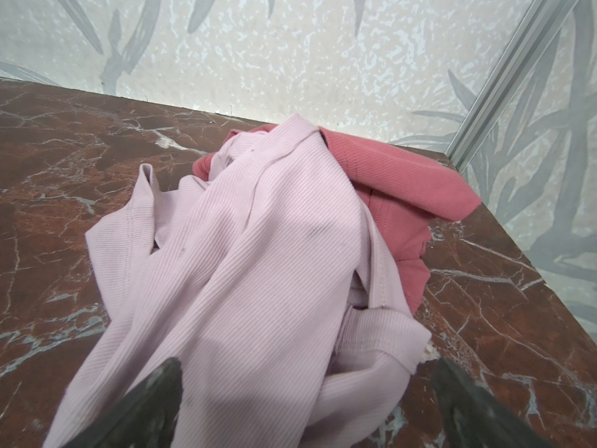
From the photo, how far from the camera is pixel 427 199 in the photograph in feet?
0.57

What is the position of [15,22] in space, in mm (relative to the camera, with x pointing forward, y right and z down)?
(356, -387, -259)

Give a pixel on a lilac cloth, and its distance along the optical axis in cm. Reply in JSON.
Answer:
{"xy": [246, 271], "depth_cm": 12.0}

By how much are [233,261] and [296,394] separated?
0.06 meters

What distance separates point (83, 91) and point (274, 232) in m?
0.43

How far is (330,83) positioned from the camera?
1.344 feet

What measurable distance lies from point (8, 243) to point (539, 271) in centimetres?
55.4

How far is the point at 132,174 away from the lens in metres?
0.27

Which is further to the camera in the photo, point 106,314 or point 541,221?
point 541,221

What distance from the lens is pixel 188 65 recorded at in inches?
15.34

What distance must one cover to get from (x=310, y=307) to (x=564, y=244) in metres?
0.37

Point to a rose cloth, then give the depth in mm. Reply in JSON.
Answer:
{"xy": [402, 182], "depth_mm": 169}

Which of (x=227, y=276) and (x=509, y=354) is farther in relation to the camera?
(x=509, y=354)

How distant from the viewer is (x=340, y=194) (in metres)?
0.14

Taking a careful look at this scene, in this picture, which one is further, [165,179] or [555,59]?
[555,59]

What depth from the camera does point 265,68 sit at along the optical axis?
1.294 feet

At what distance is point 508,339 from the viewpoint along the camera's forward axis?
8.20 inches

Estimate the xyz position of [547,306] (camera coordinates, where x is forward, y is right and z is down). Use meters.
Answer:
(0.242, 0.245, 0.076)

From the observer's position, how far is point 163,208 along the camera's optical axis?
0.700 feet
